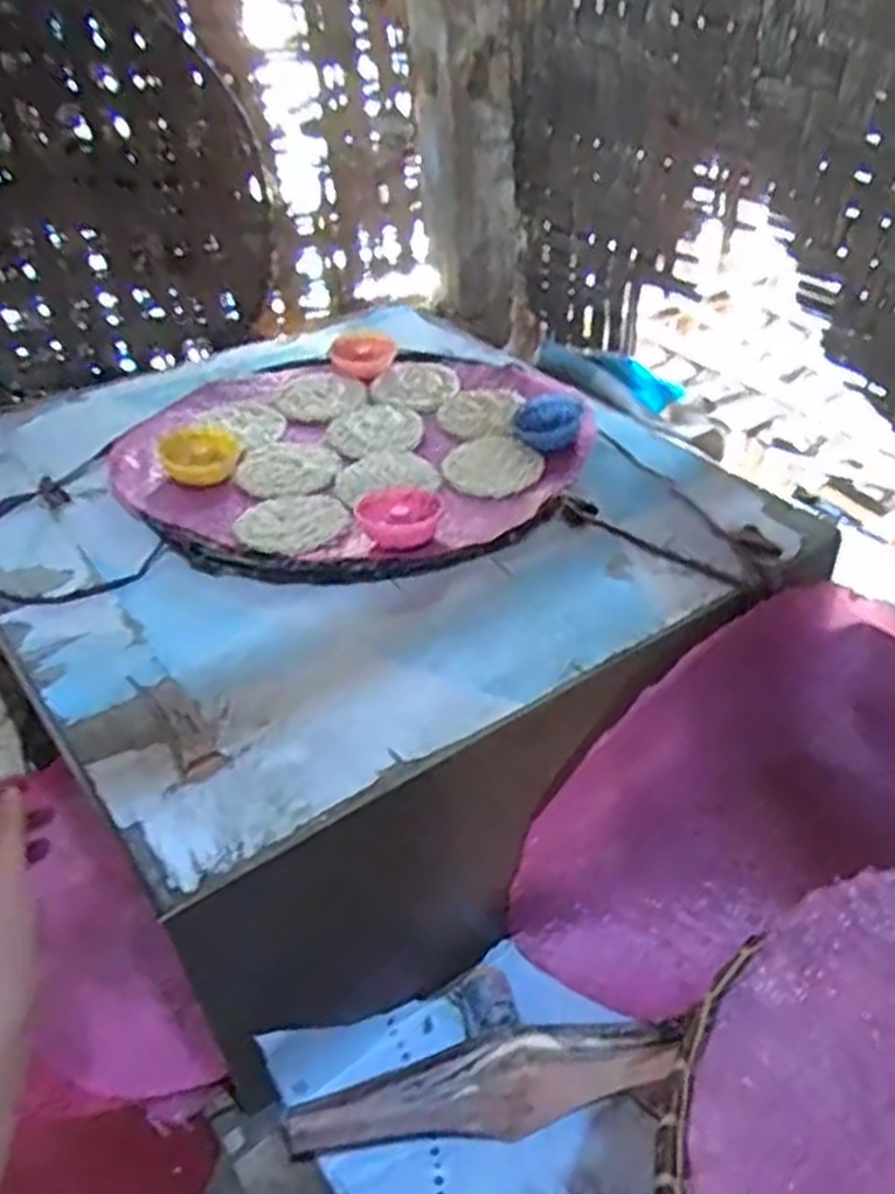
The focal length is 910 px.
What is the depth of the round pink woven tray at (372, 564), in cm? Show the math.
Opposite edges: (108, 484), (592, 447)
Physical span ≈ 39.4 cm
Span in pixels = √((592 - 108)² + (484 - 447)²) = 485 px
Depth = focal length · physical span / span in pixels = 910 · 39.4 / 485 = 73.9 cm
